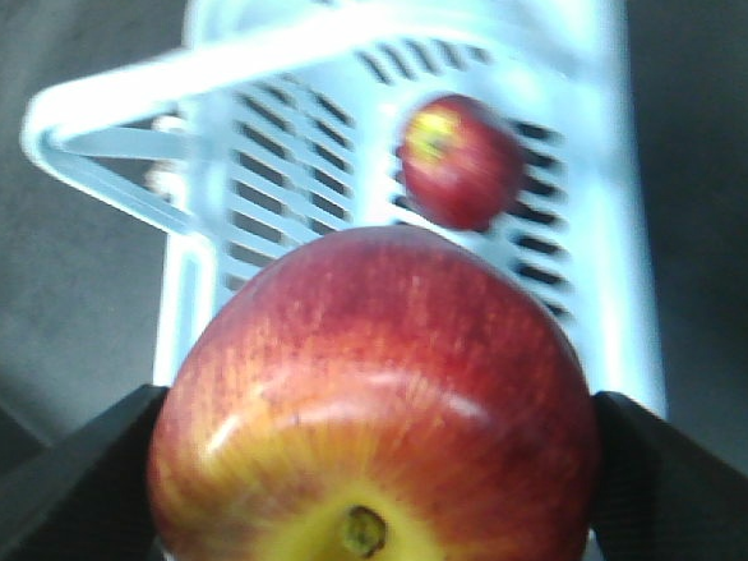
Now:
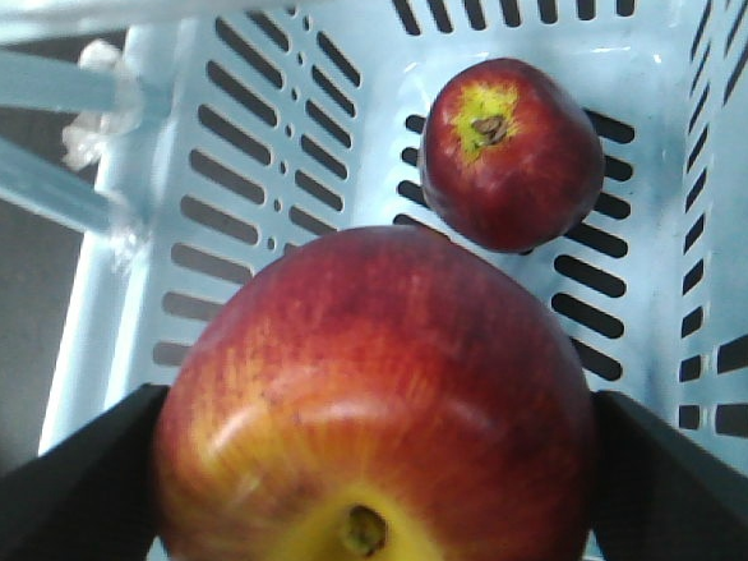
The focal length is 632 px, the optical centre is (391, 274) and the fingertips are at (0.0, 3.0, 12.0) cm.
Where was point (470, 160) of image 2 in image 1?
[431, 167]
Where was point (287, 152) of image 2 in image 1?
[302, 180]
